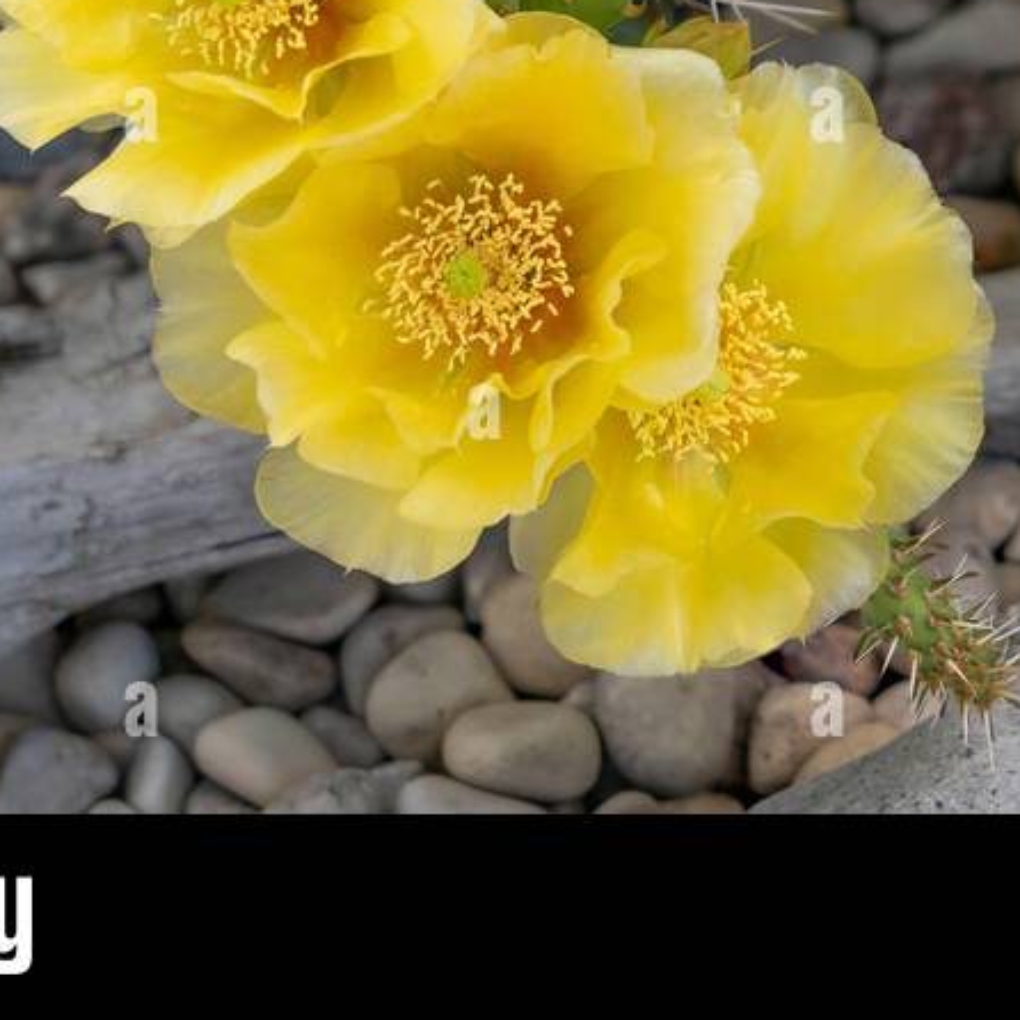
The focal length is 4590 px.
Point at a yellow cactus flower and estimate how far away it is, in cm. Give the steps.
Position in the image: (463, 291)
Endpoints: (255, 476), (726, 97)
Apparent size = √((726 - 255)² + (476 - 97)²) = 605 px
True size ≈ 7.5 cm
Distance from the camera = focal length × true size / apparent size = 4590 × 7.5 / 605 = 56.9 cm
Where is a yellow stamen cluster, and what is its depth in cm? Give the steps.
Position in the image: (472, 271)
Endpoints: (392, 335), (556, 202)
Apparent size = √((556 - 392)² + (335 - 202)²) = 211 px
True size ≈ 2.6 cm
Distance from the camera = focal length × true size / apparent size = 4590 × 2.6 / 211 = 56.6 cm
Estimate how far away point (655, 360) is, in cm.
55.6
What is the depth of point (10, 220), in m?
0.709
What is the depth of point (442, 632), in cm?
66.0
